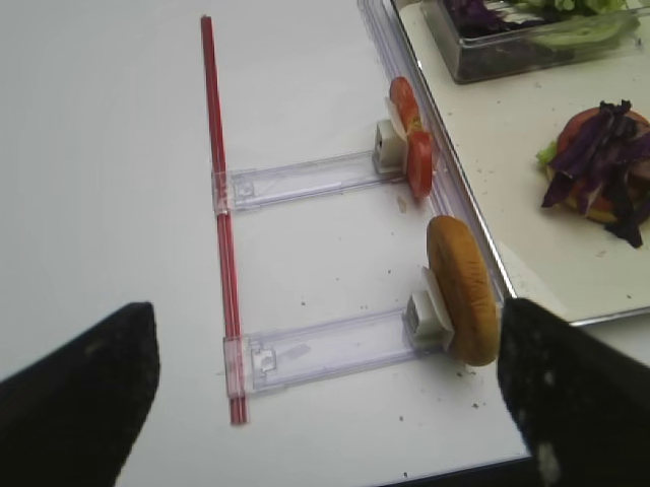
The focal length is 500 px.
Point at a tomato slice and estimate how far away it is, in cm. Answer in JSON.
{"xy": [423, 147], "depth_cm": 33.9}
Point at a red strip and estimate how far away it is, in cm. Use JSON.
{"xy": [224, 225], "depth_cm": 38.5}
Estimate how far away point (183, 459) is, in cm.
30.0
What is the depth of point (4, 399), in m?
0.08
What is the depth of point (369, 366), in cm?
32.2
